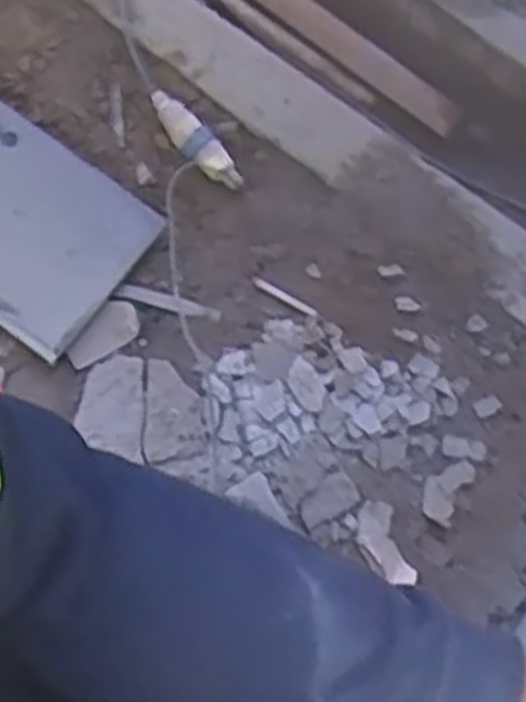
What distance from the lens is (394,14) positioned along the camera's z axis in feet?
5.879

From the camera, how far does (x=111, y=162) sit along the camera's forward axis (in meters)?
1.508

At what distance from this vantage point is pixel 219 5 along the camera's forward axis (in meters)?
1.687

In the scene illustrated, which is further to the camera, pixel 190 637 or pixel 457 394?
pixel 457 394

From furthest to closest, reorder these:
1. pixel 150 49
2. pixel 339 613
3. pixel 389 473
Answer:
pixel 150 49
pixel 389 473
pixel 339 613

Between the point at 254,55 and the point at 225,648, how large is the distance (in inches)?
53.18

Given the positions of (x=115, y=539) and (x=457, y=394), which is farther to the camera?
(x=457, y=394)

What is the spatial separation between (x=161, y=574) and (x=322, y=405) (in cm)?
104.3

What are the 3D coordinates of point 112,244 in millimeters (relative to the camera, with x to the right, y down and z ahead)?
(-224, -158, 1436)

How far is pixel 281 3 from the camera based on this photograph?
1798 mm

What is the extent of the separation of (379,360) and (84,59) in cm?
69.4

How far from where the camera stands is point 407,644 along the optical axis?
39.2cm

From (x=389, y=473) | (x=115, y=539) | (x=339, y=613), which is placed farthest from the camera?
(x=389, y=473)

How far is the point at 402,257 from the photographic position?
1.459m

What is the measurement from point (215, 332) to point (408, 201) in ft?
1.170

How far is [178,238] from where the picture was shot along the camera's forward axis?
58.09 inches

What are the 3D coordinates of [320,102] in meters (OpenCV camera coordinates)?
(0.091, -0.395, 1.529)

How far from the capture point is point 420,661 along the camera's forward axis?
39.3cm

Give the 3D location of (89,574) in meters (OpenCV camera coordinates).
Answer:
(-0.061, 0.078, 0.345)

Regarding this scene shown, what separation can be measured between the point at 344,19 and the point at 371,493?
0.915 m

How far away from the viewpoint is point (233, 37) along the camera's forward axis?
1.607 meters

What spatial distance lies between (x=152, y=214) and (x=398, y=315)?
0.400 m

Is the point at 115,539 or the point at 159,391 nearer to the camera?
the point at 115,539
